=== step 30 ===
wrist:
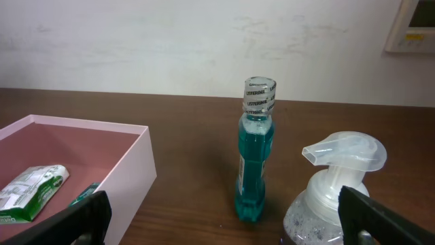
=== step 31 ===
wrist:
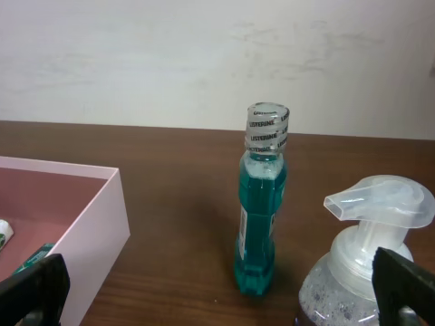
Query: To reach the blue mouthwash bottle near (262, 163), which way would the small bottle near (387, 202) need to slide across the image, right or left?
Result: Left.
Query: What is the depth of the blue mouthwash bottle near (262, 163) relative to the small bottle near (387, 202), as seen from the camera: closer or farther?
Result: Farther.
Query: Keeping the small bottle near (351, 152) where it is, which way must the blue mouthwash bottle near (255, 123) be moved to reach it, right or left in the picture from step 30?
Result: Right.
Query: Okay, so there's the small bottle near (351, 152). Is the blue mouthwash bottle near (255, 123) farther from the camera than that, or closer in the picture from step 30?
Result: Farther.
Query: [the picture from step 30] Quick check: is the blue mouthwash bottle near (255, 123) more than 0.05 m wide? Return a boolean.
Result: False
